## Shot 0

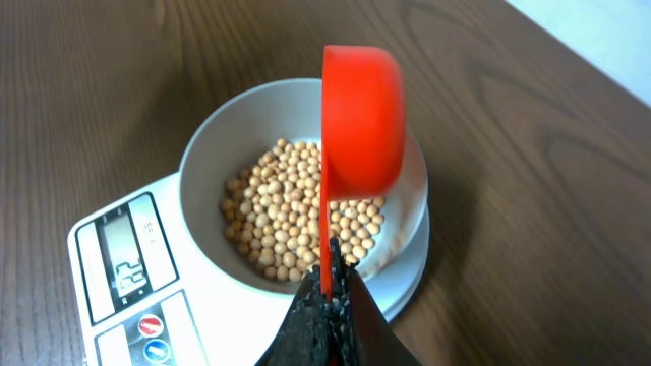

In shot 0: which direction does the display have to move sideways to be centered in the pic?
Right.
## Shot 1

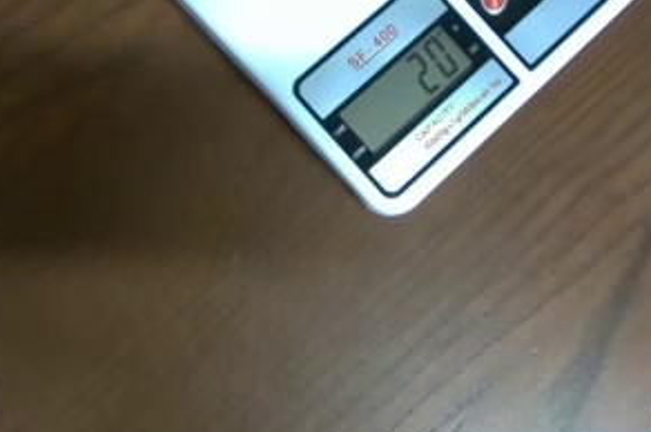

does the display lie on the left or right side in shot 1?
Right.
